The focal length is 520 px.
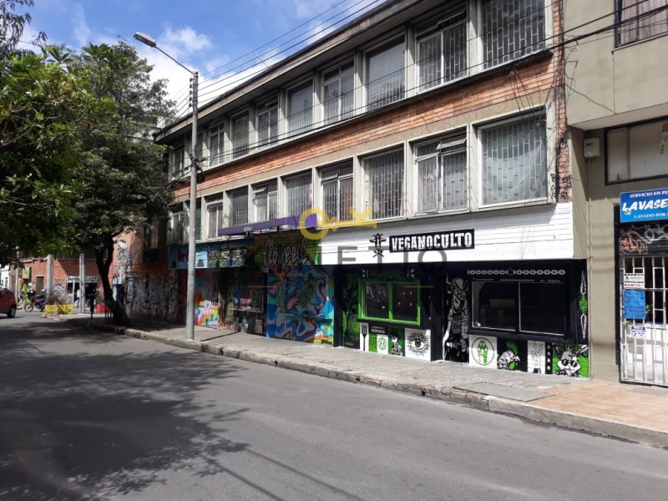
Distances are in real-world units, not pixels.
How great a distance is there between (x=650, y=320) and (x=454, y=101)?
6.04 meters

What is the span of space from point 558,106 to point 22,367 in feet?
41.3

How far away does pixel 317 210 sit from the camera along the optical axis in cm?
1563

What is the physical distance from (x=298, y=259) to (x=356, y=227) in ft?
9.00

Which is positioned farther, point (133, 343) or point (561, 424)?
point (133, 343)

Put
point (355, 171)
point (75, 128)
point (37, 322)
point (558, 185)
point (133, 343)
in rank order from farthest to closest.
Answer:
point (37, 322)
point (133, 343)
point (355, 171)
point (558, 185)
point (75, 128)

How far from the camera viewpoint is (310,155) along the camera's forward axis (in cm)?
1602

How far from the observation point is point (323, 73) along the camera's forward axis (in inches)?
629

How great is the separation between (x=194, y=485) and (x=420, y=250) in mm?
8401

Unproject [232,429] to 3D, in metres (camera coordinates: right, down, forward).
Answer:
(-1.30, 2.30, 6.70)

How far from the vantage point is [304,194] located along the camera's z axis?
16.5 metres

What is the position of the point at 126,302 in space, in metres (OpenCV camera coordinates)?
(-11.46, 2.88, 28.78)

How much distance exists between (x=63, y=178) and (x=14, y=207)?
0.74 metres

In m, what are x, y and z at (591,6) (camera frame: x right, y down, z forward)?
(4.65, -4.41, 9.41)

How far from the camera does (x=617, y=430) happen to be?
22.3ft

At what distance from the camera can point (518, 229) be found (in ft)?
34.0

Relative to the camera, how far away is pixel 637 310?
9.14m

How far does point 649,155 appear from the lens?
9117mm

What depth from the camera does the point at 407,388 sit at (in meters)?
9.66

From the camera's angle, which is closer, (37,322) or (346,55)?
(346,55)

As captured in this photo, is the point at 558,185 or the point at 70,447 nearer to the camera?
the point at 70,447

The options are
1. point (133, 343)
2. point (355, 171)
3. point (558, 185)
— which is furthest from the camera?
point (133, 343)

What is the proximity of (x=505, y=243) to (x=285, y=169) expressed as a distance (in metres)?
8.55
